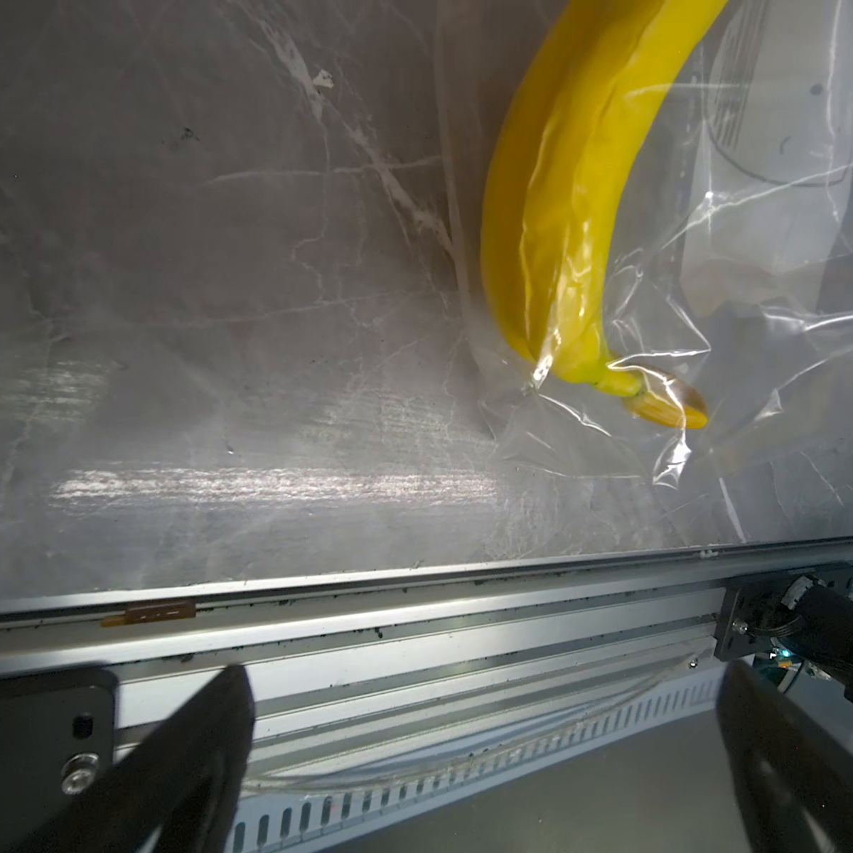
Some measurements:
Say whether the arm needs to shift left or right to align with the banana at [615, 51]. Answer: The banana at [615, 51]? right.
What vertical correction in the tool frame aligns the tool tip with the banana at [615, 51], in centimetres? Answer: Move the gripper 11.5 centimetres up.
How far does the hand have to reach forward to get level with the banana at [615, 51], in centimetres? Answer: Approximately 10.9 centimetres.
